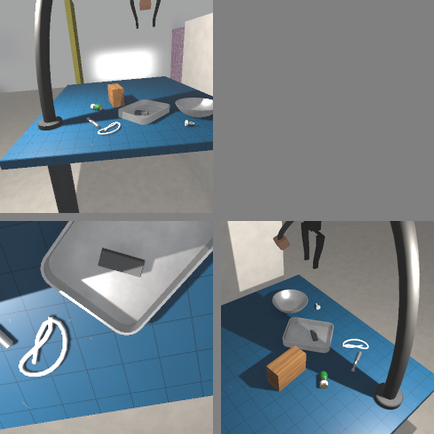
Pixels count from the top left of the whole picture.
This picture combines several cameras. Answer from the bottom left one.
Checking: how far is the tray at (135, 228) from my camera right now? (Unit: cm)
Approximately 36.9 cm.
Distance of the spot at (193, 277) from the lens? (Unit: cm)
Depth: 39.0 cm.
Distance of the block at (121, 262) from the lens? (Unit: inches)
The block at (121, 262) sits about 14.7 in away.
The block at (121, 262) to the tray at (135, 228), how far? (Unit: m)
Somewhere around 0.041 m.
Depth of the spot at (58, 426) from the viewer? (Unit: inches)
It's about 59.9 in away.
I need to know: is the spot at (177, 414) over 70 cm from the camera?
Yep
